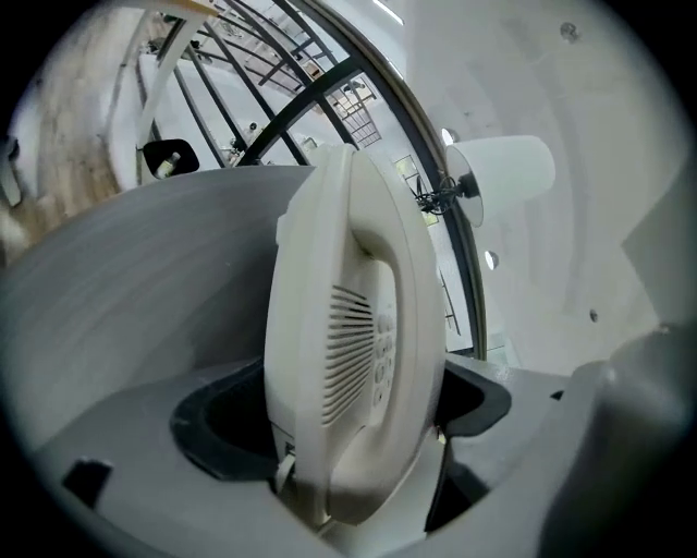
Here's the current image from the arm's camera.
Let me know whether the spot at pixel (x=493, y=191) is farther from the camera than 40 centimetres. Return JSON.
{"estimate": false}
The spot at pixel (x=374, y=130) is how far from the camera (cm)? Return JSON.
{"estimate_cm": 427.0}
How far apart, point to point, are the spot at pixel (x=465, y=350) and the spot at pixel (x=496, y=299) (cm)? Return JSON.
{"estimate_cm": 535.0}
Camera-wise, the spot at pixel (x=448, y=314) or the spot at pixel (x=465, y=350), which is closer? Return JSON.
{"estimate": "spot at pixel (x=465, y=350)"}
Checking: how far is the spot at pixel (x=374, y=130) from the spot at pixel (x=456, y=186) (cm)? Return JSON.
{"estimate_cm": 616.1}
